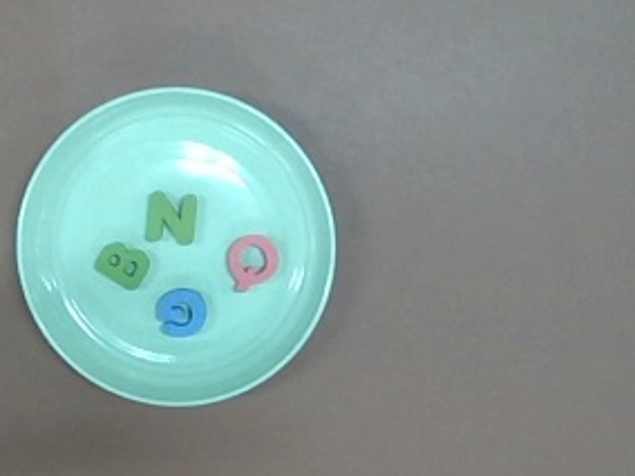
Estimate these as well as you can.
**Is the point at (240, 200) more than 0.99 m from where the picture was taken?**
No

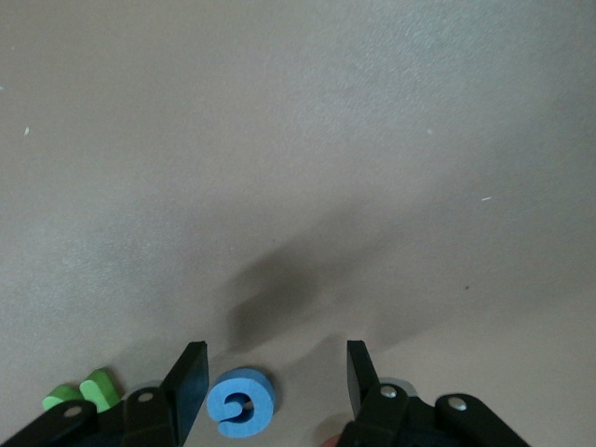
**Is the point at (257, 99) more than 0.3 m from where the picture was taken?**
No

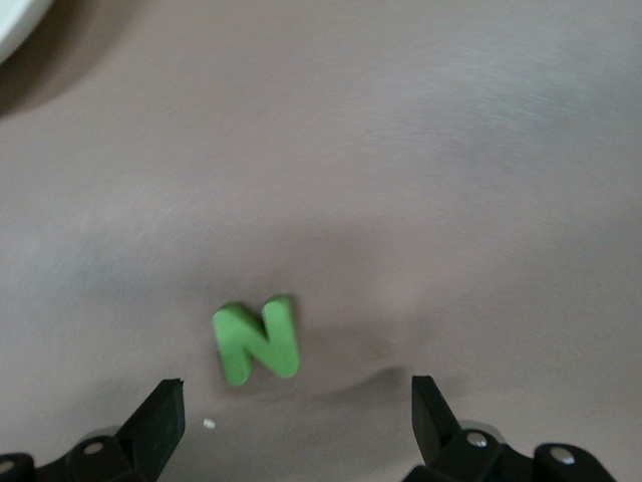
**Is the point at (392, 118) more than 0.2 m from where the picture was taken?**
No

